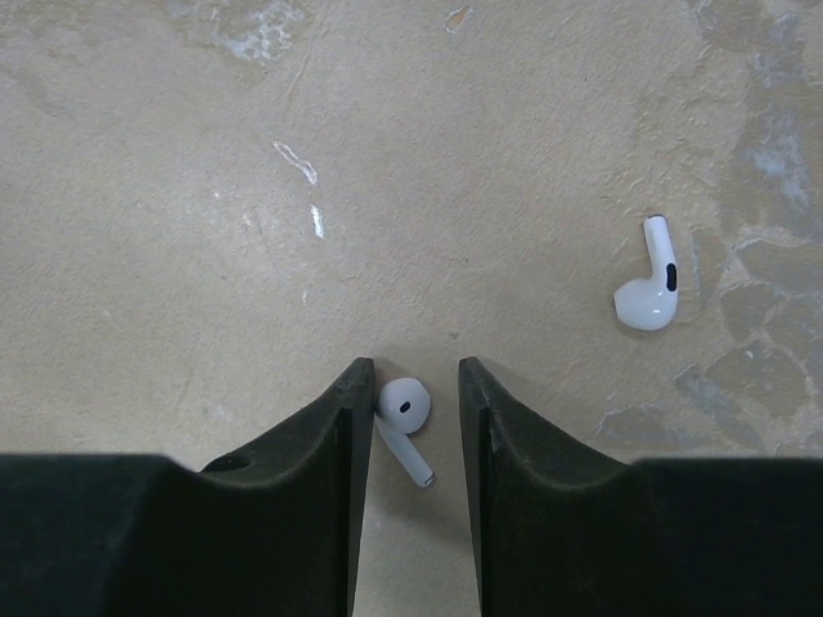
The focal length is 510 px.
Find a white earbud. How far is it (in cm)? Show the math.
Pixel: (404, 401)
Edge pixels: (401, 378), (406, 468)
Size in the image = √((406 − 401)² + (468 − 378)²) = 90 px
Real size ≈ 2.8 cm
Distance = focal length × real size ÷ size in the image = 510 × 2.8 ÷ 90 = 15.9 cm
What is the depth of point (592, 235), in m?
0.151
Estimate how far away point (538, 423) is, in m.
0.095
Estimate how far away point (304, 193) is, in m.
0.153
